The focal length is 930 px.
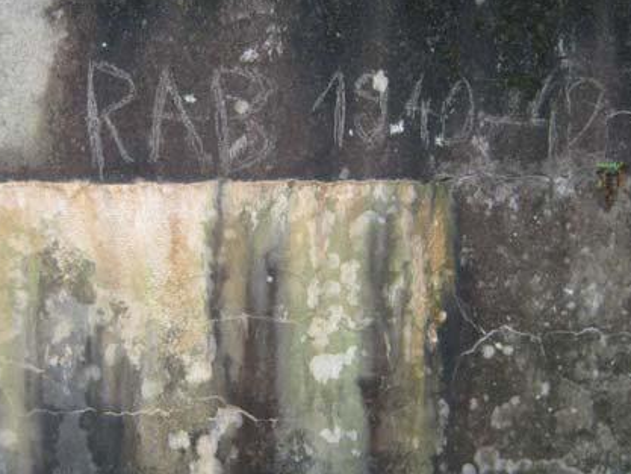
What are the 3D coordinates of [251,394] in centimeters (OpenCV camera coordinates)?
(-20, 50, 299)

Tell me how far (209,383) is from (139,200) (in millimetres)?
624

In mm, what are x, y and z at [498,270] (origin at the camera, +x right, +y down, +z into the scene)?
(597, 109, 3111)

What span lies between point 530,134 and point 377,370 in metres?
0.93

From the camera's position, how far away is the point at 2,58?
279 cm

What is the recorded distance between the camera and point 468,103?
10.1ft

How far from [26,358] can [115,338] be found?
0.93 ft

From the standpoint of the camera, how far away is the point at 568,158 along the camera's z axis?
3155 millimetres

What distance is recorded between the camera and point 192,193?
2909 mm

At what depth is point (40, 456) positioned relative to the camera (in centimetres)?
289

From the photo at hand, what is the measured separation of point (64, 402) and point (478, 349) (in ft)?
4.44

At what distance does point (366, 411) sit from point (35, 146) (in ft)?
4.45

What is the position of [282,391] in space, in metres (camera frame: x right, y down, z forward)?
(-0.11, 0.50, 3.01)

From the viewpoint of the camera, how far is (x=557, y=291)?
3.15m

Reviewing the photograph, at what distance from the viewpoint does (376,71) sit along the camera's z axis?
3.00 meters

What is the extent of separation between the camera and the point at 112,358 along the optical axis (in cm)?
290

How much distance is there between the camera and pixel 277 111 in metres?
2.96

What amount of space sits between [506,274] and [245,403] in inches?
37.4
